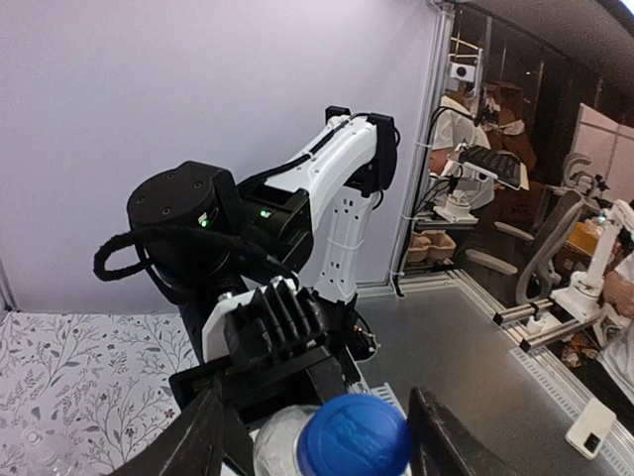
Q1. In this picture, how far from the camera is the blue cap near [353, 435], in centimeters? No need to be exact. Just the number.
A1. 7

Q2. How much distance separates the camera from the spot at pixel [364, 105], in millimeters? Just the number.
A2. 669

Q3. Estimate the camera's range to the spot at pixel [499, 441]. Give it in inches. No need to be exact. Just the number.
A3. 18

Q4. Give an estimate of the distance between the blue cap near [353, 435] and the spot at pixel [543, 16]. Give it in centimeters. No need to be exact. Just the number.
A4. 367

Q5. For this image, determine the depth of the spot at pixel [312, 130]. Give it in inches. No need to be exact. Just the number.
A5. 26

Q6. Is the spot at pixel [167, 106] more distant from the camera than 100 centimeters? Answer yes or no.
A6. no

